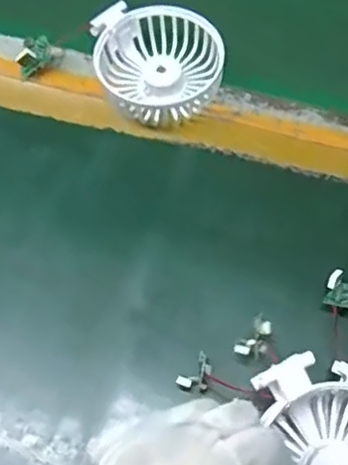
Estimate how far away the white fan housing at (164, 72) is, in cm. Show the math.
Opposite edges: (92, 64), (224, 64)
Physical size ~ 9.7 cm
Size in the image = 224 - 92 = 132 px
Focal length ~ 630 px
Distance from the camera = focal length * physical size / size in the image = 630 * 9.7 / 132 = 46.3 cm
